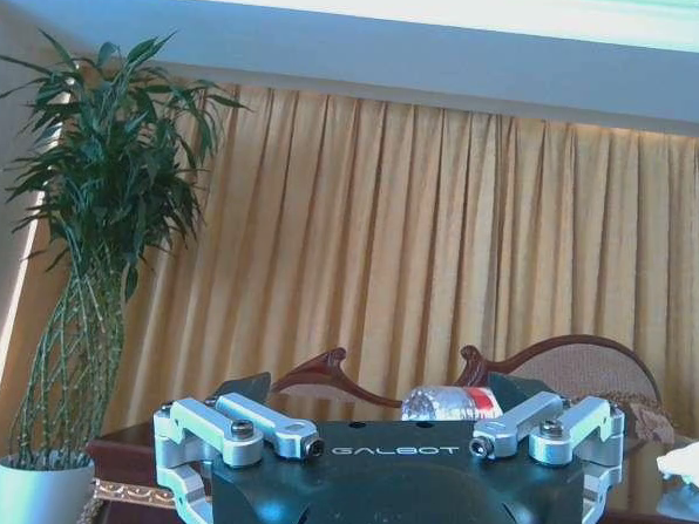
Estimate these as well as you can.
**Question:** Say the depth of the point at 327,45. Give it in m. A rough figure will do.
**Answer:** 2.15 m

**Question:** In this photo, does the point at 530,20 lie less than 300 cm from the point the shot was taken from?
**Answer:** yes

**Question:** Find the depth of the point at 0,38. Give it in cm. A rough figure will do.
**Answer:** 223 cm

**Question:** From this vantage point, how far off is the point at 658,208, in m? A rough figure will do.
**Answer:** 2.58 m

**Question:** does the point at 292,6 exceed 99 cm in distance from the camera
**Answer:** yes

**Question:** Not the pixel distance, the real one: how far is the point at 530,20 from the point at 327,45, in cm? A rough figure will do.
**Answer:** 88 cm

